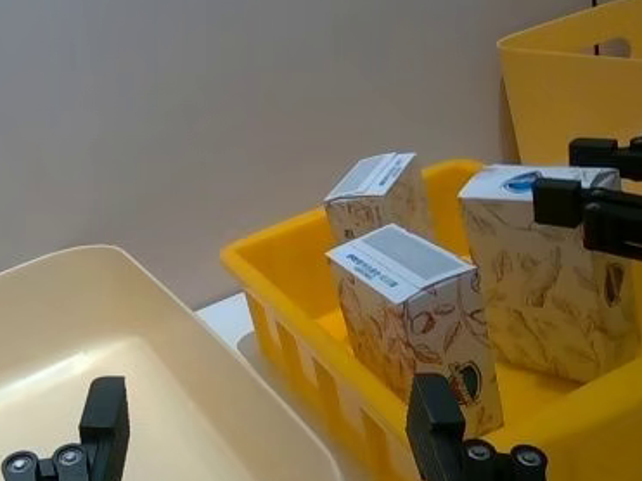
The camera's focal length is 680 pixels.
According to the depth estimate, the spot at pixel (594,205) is 26.4 cm from the camera.
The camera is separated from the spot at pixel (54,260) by 44.0 cm.
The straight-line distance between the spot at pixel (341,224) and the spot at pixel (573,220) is 12.3 cm.
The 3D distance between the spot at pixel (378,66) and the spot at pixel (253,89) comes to 10.2 cm.
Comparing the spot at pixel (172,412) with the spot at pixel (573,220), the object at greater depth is the spot at pixel (172,412).
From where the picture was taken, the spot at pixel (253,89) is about 48.0 cm away.
